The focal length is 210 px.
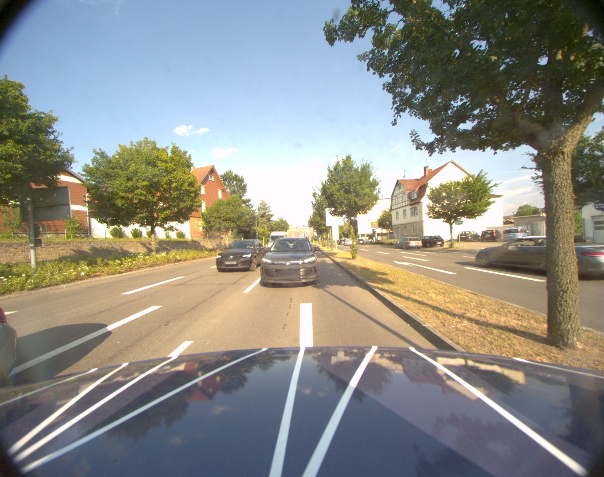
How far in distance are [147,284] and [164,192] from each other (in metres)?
8.92

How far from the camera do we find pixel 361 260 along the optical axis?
1335 centimetres

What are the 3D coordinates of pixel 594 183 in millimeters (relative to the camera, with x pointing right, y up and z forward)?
(14426, 2822, 10517)

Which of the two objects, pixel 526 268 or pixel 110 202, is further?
pixel 110 202

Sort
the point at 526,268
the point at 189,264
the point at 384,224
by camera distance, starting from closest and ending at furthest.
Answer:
1. the point at 526,268
2. the point at 189,264
3. the point at 384,224

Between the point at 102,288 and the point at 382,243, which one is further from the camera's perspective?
the point at 382,243

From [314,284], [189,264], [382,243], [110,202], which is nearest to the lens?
[314,284]

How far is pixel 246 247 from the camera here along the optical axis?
1343 cm

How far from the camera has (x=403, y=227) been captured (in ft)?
128

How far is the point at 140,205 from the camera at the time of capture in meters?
13.9

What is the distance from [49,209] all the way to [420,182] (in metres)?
42.4

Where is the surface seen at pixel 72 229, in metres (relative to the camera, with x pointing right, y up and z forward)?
(-20.22, 0.96, 18.60)

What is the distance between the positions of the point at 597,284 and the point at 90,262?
66.0 feet

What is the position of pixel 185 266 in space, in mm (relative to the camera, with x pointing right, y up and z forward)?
(-8123, -1738, 14678)

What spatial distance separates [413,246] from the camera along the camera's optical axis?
23342mm

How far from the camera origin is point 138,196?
1276 centimetres

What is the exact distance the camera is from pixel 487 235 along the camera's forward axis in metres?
26.4

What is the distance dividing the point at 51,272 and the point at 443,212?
2962cm

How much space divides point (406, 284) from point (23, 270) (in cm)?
1415

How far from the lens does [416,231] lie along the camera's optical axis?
34.7 metres

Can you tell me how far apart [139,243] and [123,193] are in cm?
1128

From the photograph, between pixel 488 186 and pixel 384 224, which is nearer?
pixel 488 186

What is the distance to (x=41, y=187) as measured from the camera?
9.58 meters
